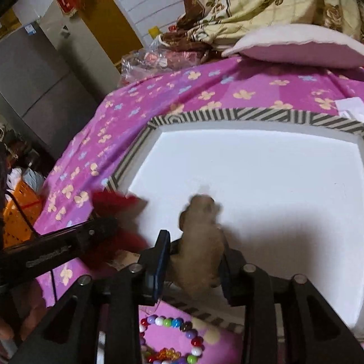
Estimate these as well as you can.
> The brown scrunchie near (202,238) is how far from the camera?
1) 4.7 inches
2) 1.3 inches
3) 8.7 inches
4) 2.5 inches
1)
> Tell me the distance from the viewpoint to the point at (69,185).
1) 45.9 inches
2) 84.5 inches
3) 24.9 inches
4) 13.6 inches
4)
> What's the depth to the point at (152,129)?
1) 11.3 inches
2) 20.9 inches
1)
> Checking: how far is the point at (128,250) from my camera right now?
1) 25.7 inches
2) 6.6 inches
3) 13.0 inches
2)
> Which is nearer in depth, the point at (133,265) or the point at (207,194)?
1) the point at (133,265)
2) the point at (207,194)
1)
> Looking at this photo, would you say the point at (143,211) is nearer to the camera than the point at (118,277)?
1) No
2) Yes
1)
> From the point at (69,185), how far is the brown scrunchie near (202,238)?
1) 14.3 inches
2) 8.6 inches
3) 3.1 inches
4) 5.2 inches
1)
